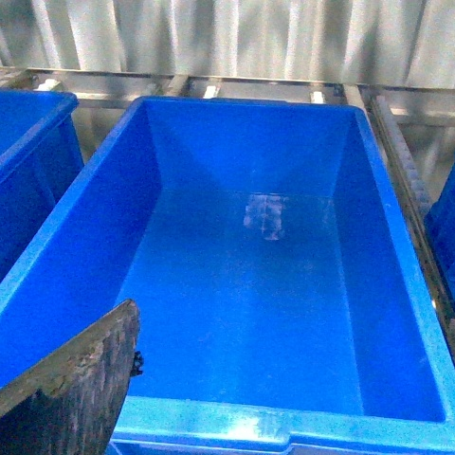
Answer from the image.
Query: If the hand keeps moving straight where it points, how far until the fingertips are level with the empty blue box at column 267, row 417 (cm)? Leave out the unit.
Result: 5.7
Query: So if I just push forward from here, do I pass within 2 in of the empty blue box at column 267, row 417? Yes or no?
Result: No.
